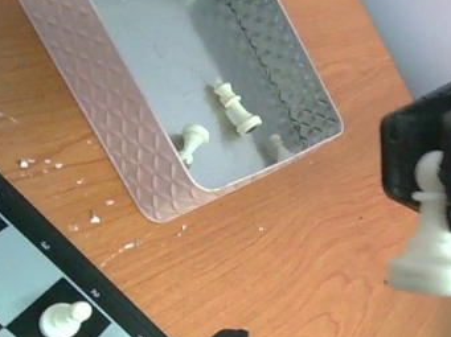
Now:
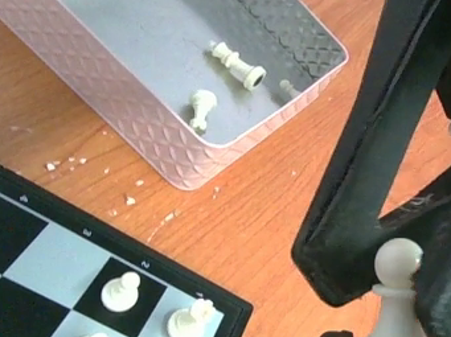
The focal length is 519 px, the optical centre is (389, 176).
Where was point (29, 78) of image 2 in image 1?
[29, 67]
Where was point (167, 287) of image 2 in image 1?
[111, 323]
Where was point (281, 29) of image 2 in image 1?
[284, 85]
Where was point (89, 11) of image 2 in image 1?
[108, 16]
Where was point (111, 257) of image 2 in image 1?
[63, 277]
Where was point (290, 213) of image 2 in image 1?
[248, 269]
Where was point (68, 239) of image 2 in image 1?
[23, 248]
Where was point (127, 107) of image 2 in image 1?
[123, 125]
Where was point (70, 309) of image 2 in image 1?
[2, 327]
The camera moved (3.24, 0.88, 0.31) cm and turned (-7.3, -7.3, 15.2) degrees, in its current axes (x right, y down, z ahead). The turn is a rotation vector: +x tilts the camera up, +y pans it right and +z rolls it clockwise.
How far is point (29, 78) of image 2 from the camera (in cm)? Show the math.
Match in image 1: (29, 67)
Lens distortion: too large to triangulate
Depth by eye ≈ 29.2 cm
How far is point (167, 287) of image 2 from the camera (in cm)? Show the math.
Match in image 1: (111, 323)
Lens distortion: small
Without the rotation = (111, 323) rotated by (7.3, 7.3, -15.2) degrees = (233, 302)
Disparity in x = 233 - 167 = 66 px
Pixels from centre = 233 - 389 = -156 px
Depth = (focal length * move right - pixels from centre * move ahead) / disparity = (519 * 3.24 - (-156) * 0.31) / 66 = (1681.56 - (-48.36)) / 66 = 1729.92 / 66 = 26.2 cm
